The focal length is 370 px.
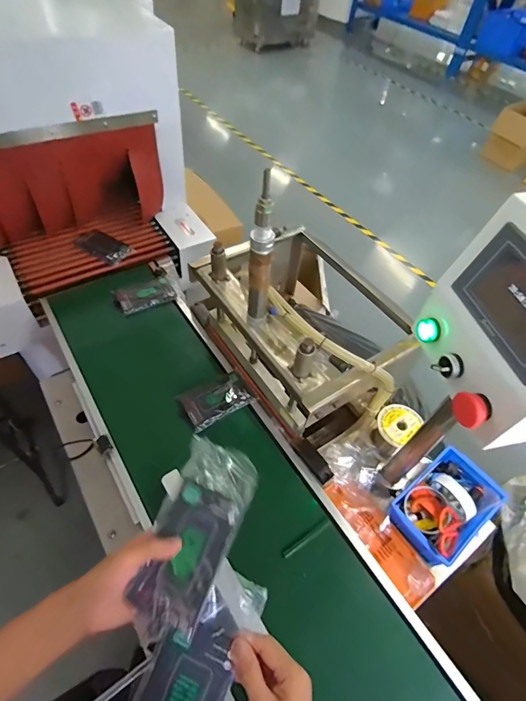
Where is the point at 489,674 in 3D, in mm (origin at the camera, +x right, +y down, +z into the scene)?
(616, 884, 1021)

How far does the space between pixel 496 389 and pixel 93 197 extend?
1.065m

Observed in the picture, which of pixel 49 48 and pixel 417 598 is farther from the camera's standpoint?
pixel 49 48

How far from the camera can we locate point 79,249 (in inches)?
40.49

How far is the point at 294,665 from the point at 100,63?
1209 mm

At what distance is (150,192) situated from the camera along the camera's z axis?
1073 millimetres

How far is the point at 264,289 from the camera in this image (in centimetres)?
59.6

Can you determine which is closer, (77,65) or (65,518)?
(77,65)

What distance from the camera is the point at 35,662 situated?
0.356 meters

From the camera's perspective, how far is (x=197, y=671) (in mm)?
385

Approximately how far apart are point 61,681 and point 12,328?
0.828 m

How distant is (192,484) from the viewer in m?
0.438

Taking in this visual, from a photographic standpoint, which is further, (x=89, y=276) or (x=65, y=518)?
(x=65, y=518)

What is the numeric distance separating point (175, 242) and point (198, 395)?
506 millimetres

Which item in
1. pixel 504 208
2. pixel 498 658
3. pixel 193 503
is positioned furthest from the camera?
pixel 498 658

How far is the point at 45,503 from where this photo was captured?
1.331 metres

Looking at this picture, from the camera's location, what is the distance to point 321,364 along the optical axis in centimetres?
85.9

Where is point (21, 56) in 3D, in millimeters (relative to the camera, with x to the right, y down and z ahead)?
(-553, -673, 857)

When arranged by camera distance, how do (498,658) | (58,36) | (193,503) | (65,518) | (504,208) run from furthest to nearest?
(65,518) → (498,658) → (58,36) → (193,503) → (504,208)

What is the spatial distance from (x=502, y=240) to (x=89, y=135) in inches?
37.26

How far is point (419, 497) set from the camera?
71.9 cm

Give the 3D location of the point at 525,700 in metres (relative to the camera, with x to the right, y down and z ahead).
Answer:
(0.671, 0.893, 0.956)

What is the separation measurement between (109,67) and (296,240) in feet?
2.043
